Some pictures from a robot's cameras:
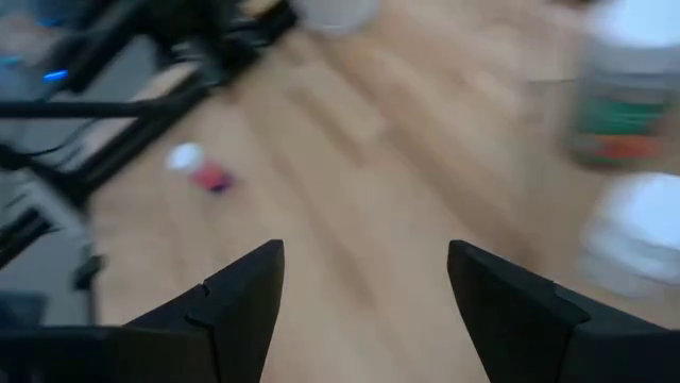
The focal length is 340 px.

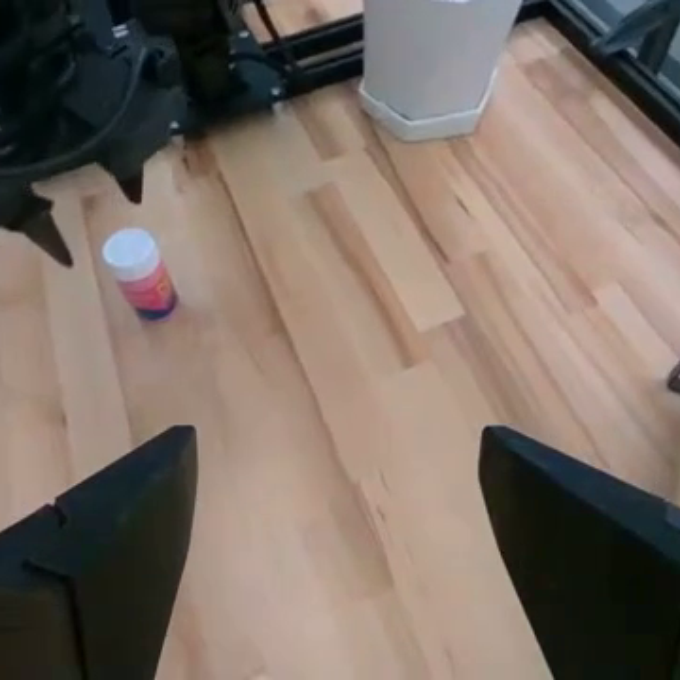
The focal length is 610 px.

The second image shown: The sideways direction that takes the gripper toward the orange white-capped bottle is left.
